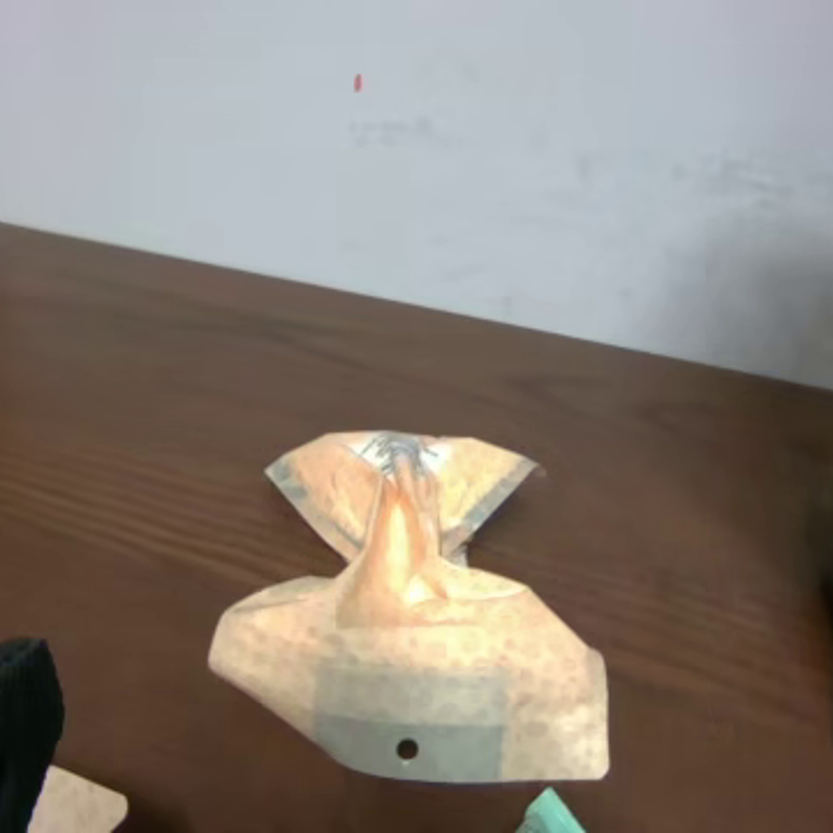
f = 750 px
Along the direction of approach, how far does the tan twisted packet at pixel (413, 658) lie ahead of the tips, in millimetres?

about 128 millimetres

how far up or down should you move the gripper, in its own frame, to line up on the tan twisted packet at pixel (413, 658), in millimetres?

down by 118 millimetres

